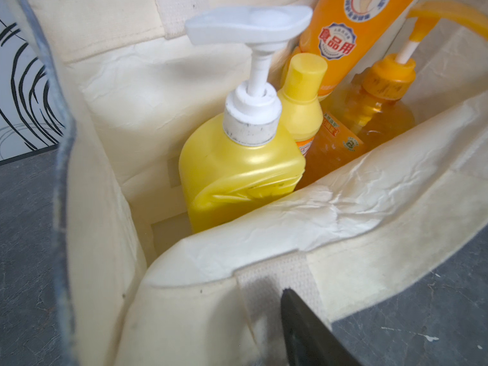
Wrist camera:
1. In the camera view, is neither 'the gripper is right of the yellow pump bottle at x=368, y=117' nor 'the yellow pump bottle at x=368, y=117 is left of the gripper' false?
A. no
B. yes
A.
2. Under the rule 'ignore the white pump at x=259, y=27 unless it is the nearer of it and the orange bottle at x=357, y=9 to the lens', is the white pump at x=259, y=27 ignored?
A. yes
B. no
B.
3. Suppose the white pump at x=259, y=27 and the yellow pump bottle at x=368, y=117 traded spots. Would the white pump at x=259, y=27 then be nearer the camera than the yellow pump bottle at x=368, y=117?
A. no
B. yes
A.
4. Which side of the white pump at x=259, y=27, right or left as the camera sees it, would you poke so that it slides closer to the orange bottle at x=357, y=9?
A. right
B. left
B.
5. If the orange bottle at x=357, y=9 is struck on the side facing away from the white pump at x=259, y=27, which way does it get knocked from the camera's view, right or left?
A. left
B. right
A.
